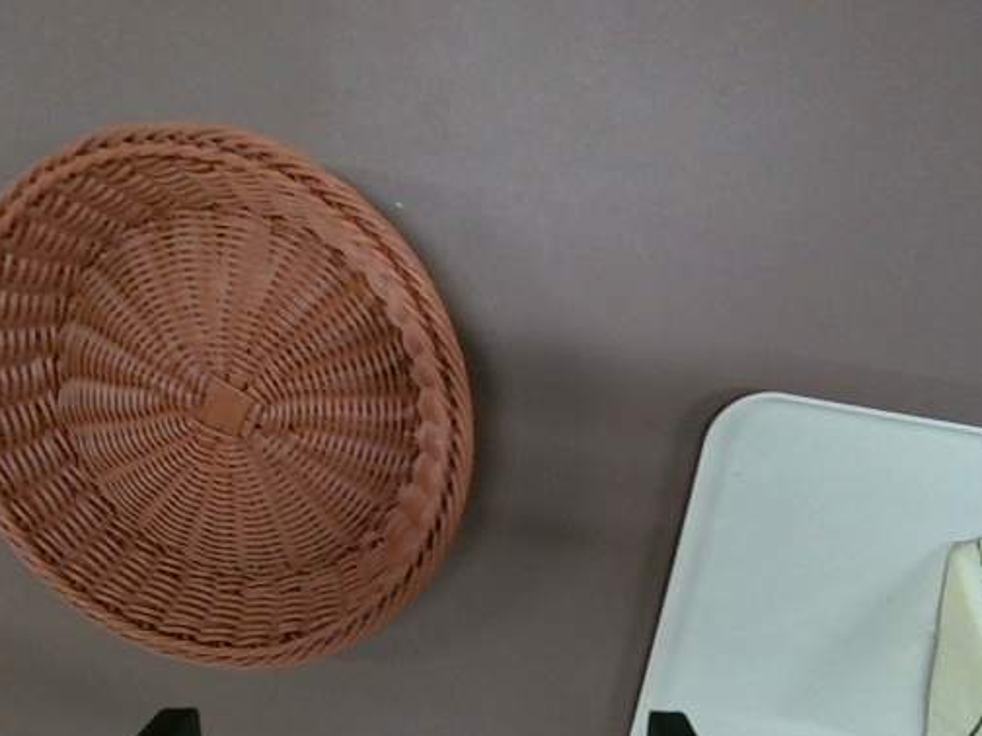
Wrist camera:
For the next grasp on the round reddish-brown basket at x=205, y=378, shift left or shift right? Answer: For the round reddish-brown basket at x=205, y=378, it's left.
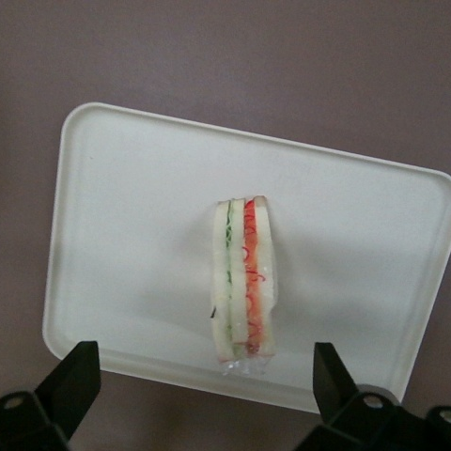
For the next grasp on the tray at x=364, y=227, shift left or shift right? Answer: For the tray at x=364, y=227, it's right.
